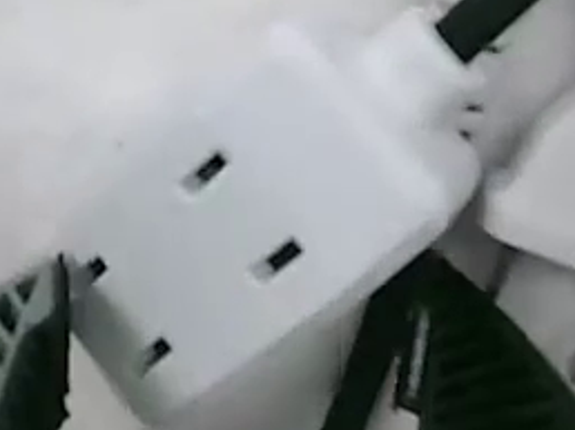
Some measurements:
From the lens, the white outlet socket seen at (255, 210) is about 11.2 centimeters away.
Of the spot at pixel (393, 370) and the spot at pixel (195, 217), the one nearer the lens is the spot at pixel (195, 217).
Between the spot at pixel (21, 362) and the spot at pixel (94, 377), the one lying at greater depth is the spot at pixel (94, 377).
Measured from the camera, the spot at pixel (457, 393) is 10.5 centimeters away.
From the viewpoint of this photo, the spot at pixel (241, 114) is 10.9 centimeters away.
